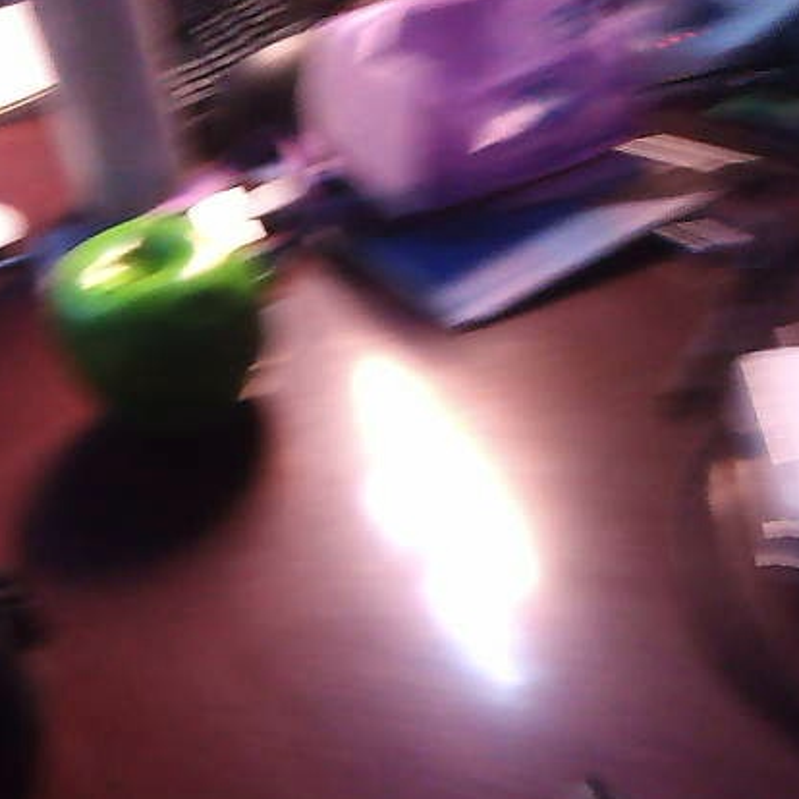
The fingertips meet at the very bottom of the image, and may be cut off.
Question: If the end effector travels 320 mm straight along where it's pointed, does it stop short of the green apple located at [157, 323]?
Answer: no

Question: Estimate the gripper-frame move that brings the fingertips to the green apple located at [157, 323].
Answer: left: 43 mm / down: 33 mm / forward: 203 mm

